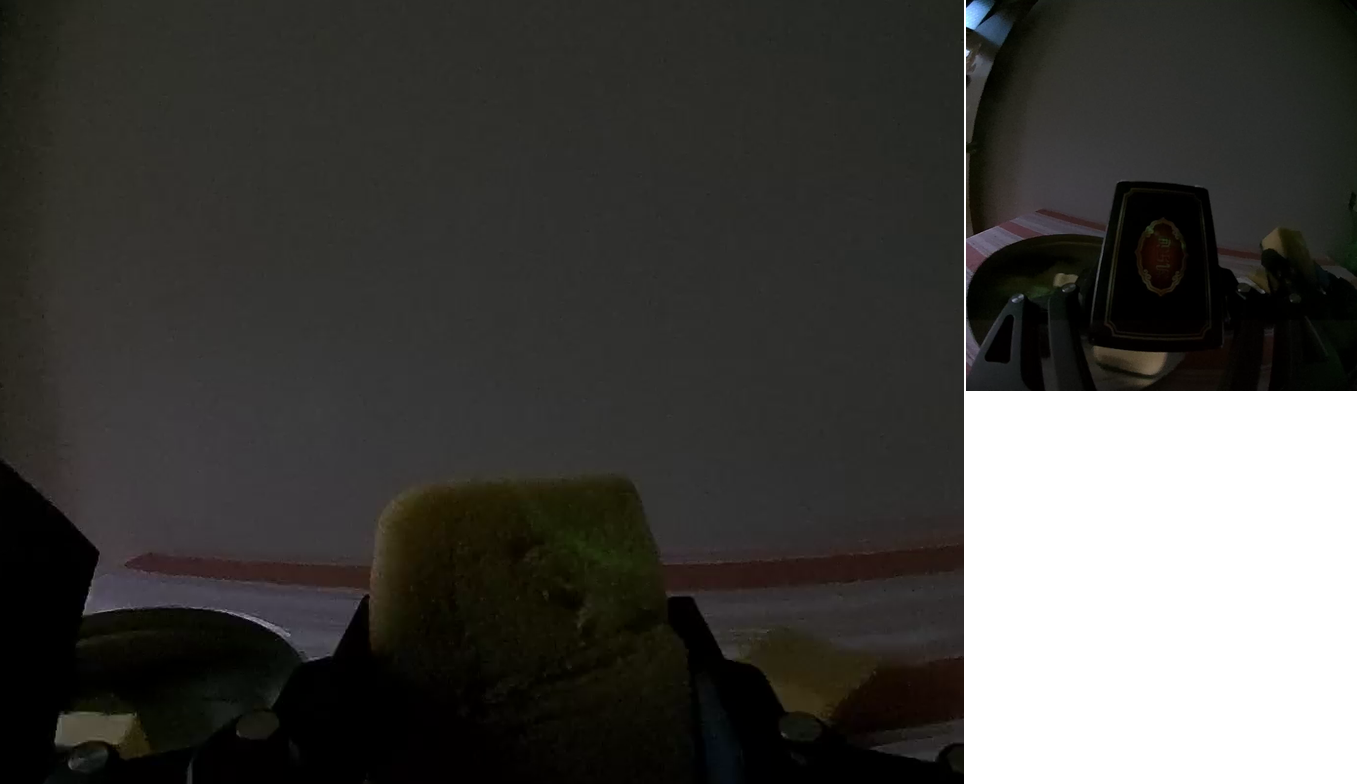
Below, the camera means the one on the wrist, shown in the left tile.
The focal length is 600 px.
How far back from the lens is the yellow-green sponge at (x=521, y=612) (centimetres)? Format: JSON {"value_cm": 9.3}
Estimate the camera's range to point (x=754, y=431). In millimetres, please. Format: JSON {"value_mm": 445}
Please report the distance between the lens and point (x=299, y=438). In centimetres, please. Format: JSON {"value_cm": 56.9}
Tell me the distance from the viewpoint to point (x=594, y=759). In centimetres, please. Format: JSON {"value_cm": 8.1}
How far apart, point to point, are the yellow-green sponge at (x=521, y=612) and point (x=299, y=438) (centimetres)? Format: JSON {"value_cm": 51.0}
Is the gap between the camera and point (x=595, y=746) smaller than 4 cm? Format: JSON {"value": false}
